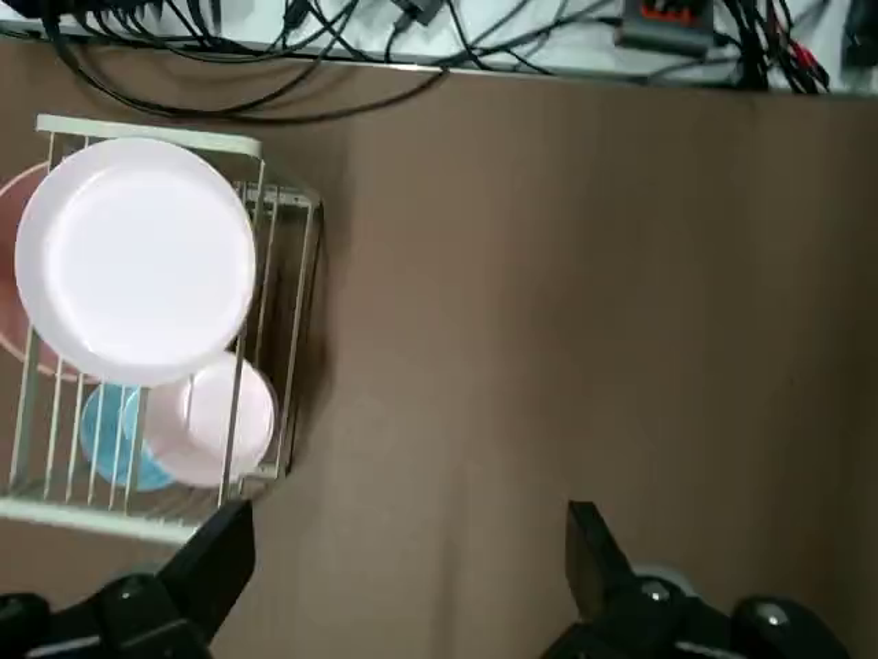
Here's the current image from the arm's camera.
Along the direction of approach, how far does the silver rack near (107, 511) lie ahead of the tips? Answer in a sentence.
Along the tool axis, the silver rack sits beyond the tool tip by 25.3 centimeters.
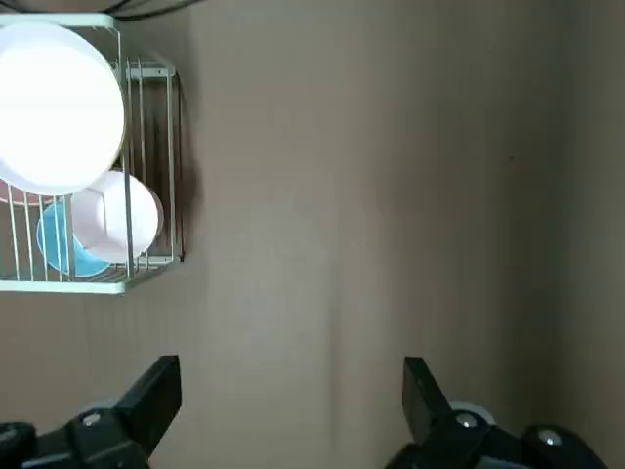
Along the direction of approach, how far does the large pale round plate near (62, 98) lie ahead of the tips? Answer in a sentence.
Along the tool axis, the large pale round plate near (62, 98) sits beyond the tool tip by 29.2 centimeters.
